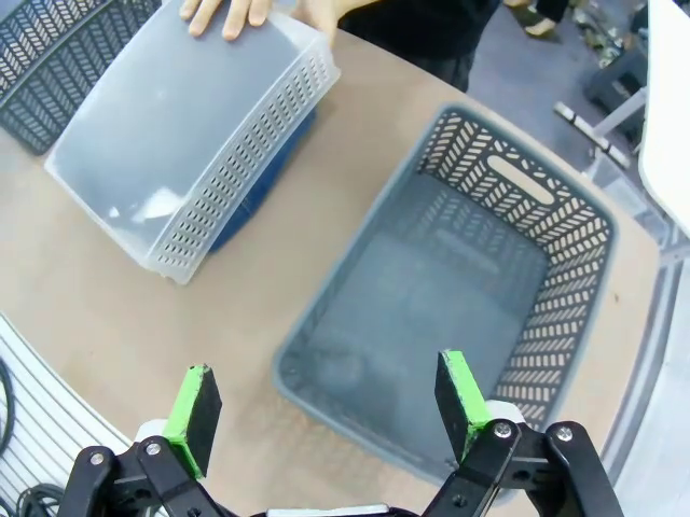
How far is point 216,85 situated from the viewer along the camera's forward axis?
0.318m

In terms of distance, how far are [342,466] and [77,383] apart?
307 millimetres

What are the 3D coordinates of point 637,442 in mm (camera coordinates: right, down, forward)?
(1238, 738, 1197)

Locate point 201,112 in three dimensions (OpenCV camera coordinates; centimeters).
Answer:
(-12.9, -14.0, 31.9)

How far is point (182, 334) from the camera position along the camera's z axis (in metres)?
0.383

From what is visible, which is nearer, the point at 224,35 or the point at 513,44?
the point at 224,35

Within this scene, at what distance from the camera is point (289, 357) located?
11.94 inches

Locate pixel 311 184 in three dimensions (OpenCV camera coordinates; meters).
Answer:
(-0.038, -0.094, 0.439)

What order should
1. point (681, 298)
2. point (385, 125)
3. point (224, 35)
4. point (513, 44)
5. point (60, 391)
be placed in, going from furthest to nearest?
1. point (513, 44)
2. point (681, 298)
3. point (385, 125)
4. point (60, 391)
5. point (224, 35)

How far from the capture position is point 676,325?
4.427 feet

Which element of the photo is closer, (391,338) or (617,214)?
(391,338)

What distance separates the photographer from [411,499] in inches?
14.35

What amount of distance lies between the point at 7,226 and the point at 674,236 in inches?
89.30

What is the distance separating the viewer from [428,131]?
0.327 m

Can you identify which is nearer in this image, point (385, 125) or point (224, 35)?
point (224, 35)

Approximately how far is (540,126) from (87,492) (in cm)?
195.7

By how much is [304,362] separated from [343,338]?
46 mm

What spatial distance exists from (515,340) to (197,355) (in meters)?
0.349

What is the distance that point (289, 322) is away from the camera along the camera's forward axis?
399mm

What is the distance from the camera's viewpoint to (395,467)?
37.2 centimetres

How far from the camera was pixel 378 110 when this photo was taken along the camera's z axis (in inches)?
18.72

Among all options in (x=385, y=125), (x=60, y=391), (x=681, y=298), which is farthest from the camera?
(x=681, y=298)

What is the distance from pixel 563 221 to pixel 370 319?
0.785 feet
